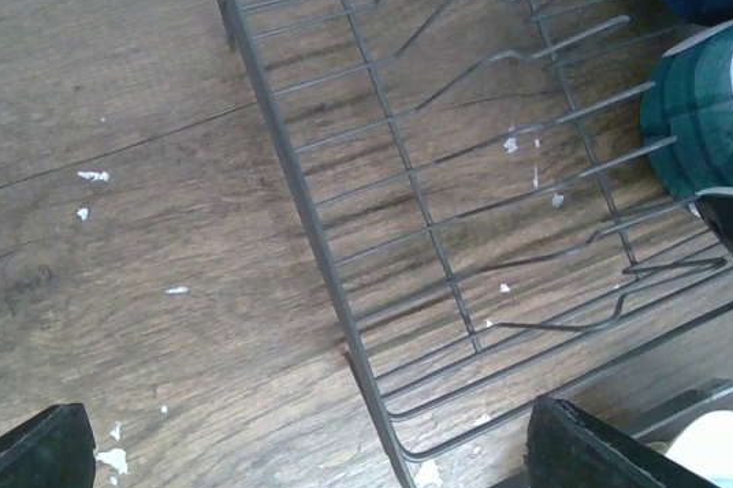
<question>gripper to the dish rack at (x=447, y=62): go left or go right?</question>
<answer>right</answer>
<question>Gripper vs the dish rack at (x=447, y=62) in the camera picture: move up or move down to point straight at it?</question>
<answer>up</answer>
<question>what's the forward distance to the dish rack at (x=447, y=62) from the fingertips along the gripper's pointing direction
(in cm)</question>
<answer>roughly 25.4 centimetres</answer>
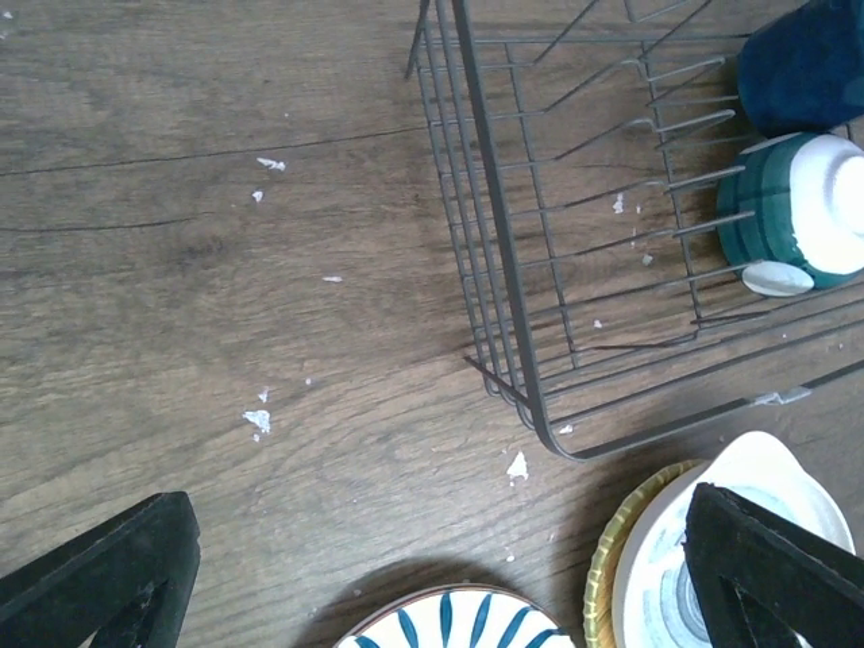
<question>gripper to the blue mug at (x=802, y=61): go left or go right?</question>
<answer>right</answer>
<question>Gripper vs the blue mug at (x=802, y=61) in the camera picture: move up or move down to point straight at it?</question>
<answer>up</answer>
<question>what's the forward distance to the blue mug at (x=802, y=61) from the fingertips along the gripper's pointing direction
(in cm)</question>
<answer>roughly 32.1 centimetres</answer>
